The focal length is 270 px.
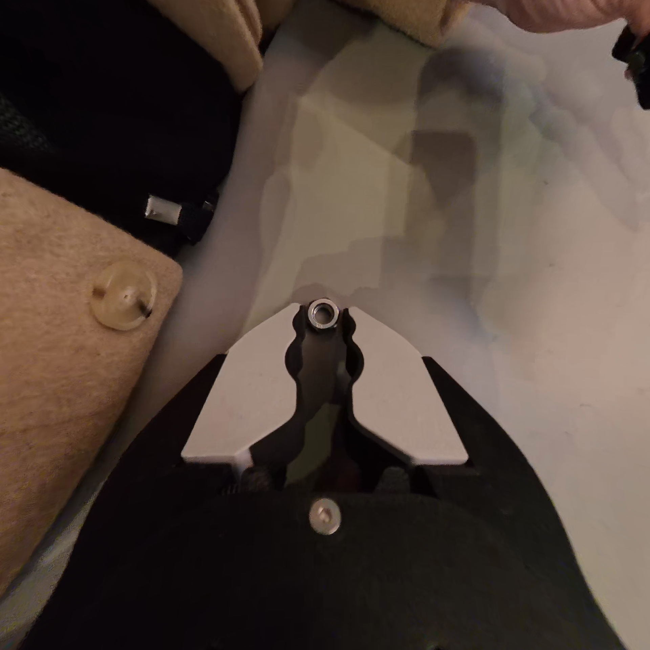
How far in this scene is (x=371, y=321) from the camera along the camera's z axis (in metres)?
0.114

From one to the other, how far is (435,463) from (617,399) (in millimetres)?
142

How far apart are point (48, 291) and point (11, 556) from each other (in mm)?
102

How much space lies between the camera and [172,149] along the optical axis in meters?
0.108

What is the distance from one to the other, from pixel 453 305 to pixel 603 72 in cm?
17.8

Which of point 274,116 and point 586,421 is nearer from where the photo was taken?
point 586,421

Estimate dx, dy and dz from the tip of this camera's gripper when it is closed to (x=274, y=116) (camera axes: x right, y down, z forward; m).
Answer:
(-0.032, -0.121, 0.024)

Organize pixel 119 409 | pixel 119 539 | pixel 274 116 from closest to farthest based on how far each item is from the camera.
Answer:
1. pixel 119 539
2. pixel 119 409
3. pixel 274 116

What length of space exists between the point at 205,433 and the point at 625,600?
199 millimetres

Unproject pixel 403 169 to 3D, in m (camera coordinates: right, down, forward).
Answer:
(0.046, -0.092, 0.161)

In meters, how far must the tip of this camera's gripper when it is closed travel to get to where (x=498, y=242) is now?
0.104

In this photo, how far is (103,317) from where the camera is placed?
0.085m

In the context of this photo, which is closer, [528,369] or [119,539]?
[119,539]

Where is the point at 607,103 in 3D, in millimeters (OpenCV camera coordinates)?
(170, -134, 164)

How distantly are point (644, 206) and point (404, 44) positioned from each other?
0.566ft

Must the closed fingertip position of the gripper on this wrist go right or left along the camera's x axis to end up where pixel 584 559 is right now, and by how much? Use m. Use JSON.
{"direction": "right", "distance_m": 0.119}

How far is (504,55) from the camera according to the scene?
17.2 centimetres

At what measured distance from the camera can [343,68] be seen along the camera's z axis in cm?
17.3

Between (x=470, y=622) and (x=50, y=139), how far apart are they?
136mm

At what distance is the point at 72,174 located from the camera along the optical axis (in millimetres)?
78

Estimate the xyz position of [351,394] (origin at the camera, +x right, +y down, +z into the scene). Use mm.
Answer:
(8, 20, 80)

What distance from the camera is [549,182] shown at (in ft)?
0.515

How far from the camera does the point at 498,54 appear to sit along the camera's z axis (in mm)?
172

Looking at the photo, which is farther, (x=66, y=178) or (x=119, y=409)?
(x=119, y=409)

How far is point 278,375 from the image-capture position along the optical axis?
0.283 ft

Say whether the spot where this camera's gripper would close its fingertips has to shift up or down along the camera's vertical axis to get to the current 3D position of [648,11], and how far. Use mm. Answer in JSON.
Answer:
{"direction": "up", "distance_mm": 86}

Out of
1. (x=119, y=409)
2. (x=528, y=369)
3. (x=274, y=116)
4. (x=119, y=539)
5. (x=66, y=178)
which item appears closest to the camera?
(x=119, y=539)
